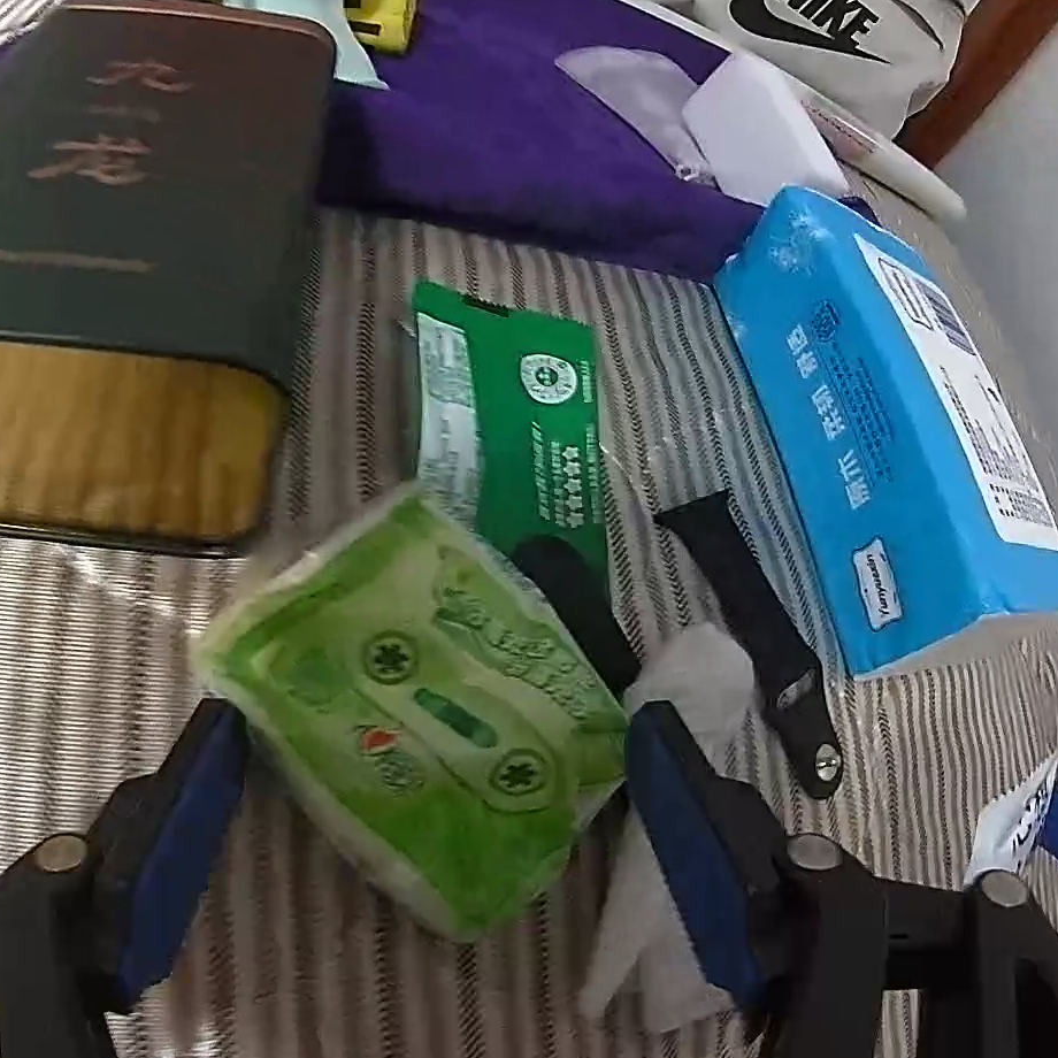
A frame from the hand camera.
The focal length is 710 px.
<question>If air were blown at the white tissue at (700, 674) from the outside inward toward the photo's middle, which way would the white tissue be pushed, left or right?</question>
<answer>left</answer>
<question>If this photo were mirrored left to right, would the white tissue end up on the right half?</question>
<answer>no</answer>
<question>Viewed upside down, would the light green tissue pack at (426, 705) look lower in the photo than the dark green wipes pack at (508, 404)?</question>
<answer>no</answer>
